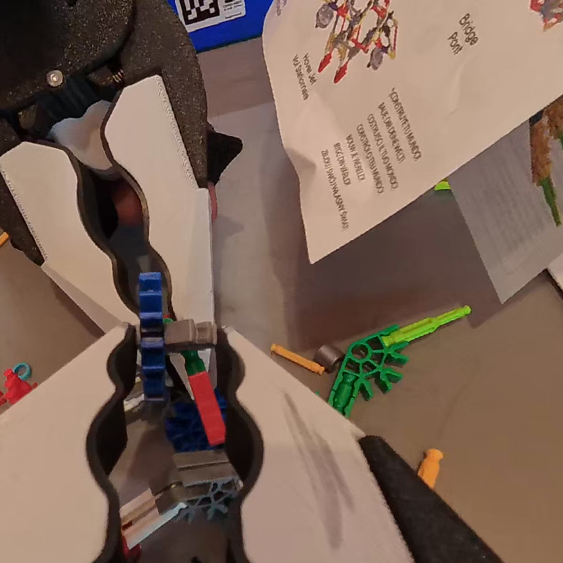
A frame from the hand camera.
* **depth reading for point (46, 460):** 8 centimetres.
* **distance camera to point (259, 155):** 31 centimetres.
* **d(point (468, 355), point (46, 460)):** 18 centimetres.
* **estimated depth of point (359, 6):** 18 centimetres.
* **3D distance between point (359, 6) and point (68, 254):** 12 centimetres.
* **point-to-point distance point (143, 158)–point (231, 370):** 9 centimetres.
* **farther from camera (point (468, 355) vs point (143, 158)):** Point (468, 355).
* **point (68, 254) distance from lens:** 17 centimetres.
